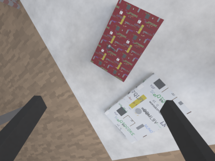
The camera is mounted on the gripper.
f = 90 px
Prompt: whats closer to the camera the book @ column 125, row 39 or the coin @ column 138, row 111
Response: book

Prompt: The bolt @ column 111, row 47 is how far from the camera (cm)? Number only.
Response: 25.9

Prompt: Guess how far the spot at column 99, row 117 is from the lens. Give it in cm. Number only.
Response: 36.5

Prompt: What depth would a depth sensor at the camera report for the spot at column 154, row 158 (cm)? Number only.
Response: 114.2

